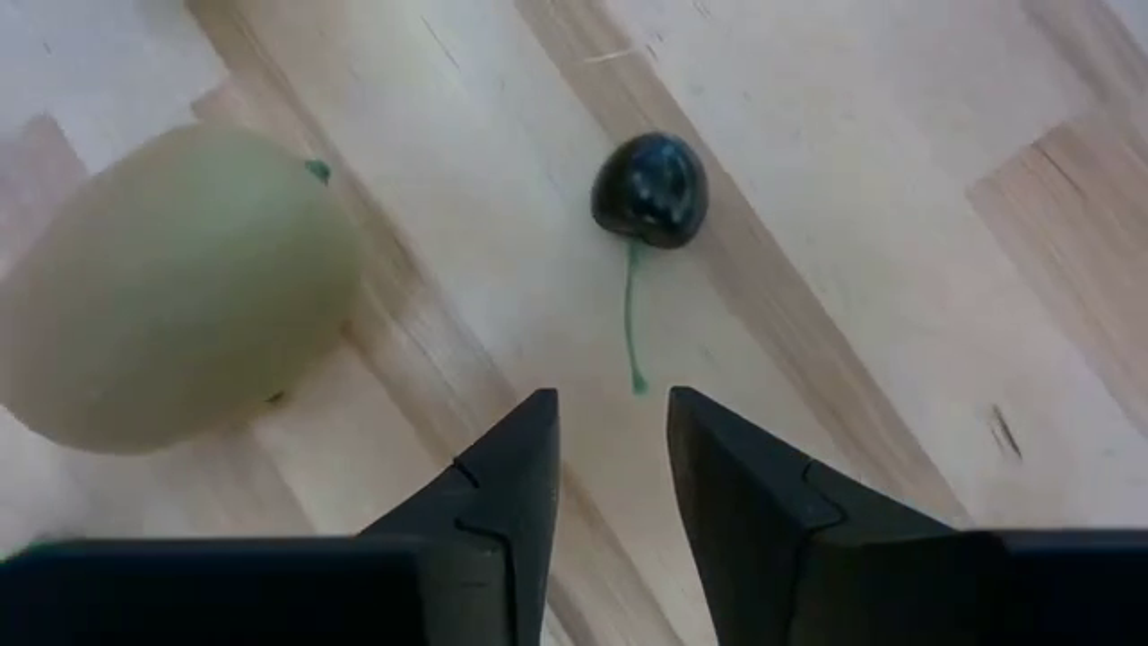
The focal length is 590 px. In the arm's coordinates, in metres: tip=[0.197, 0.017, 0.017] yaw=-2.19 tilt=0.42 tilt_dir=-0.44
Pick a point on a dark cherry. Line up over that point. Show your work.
Dark cherry: pixel (652, 189)
Where the gripper would land: (626, 405)
Offset right in the picture ≈ 0.005 m
Offset up in the picture ≈ 0.046 m
Picture right, in the arm's axes = (cos(yaw), sin(yaw)) = (cos(-2.19), sin(-2.19)) = (-0.580, -0.814)
Picture up, in the arm's axes = (-sin(yaw), cos(yaw)) = (0.814, -0.580)
Move = offset right × picture right + offset up × picture up = 0.005 × (-0.580, -0.814) + 0.046 × (0.814, -0.580) = (0.035, -0.031) m
New position = tip + move = (0.197, 0.017) + (0.035, -0.031) = (0.232, -0.014) m
Distance to move = √(0.035² + (-0.031)²) = 0.047 m
Lined up before the move (within 0.02 m)? 0.047 ≥ 0.02, so no
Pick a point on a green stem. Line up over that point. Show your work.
Green stem: pixel (630, 323)
Where the gripper would land: (626, 405)
Offset right in the picture ≈ 0.001 m
Offset up in the picture ≈ 0.019 m
Picture right, in the arm's axes = (cos(yaw), sin(yaw)) = (cos(-2.19), sin(-2.19)) = (-0.580, -0.814)
Picture up, in the arm's axes = (-sin(yaw), cos(yaw)) = (0.814, -0.580)
Move = offset right × picture right + offset up × picture up = 0.001 × (-0.580, -0.814) + 0.019 × (0.814, -0.580) = (0.015, -0.012) m
New position = tip + move = (0.197, 0.017) + (0.015, -0.012) = (0.212, 0.005) m
Distance to move = √(0.015² + (-0.012)²) = 0.019 m
Lined up before the move (within 0.02 m)? 0.019 < 0.02, so yes
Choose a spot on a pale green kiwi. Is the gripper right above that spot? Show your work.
Pale green kiwi: pixel (171, 288)
Where the gripper would land: (626, 405)
Offset right in the picture ≈ -0.077 m
Offset up in the picture ≈ 0.022 m
Picture right, in the arm's axes = (cos(yaw), sin(yaw)) = (cos(-2.19), sin(-2.19)) = (-0.580, -0.814)
Picture up, in the arm's axes = (-sin(yaw), cos(yaw)) = (0.814, -0.580)
Move = offset right × picture right + offset up × picture up = -0.077 × (-0.580, -0.814) + 0.022 × (0.814, -0.580) = (0.063, 0.050) m
New position = tip + move = (0.197, 0.017) + (0.063, 0.050) = (0.260, 0.067) m
Distance to move = √(0.063² + 0.050²) = 0.080 m
Lined up (within 0.02 m)? 0.080 ≥ 0.02, so no
